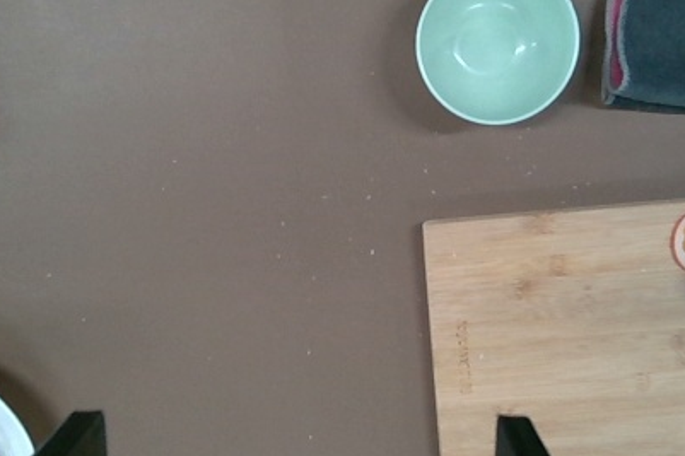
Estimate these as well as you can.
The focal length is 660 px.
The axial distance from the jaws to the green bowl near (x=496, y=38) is 37.5cm.
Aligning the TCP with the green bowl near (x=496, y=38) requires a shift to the right.
